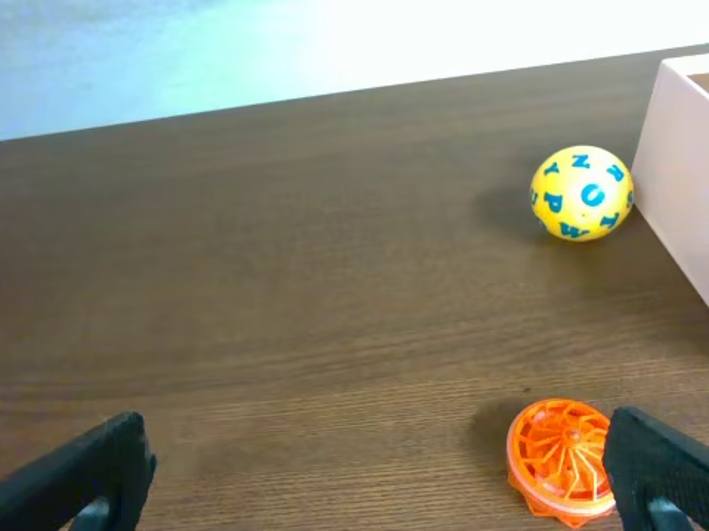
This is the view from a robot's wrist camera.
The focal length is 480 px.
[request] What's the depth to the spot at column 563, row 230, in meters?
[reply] 0.314 meters
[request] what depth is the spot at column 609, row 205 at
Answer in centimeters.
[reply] 29.3 centimeters
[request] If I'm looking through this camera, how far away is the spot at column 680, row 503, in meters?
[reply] 0.071 meters
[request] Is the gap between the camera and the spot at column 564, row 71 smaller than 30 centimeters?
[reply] No
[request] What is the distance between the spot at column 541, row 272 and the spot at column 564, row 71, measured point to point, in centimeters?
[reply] 34.8 centimeters
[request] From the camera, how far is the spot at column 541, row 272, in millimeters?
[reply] 323 millimeters
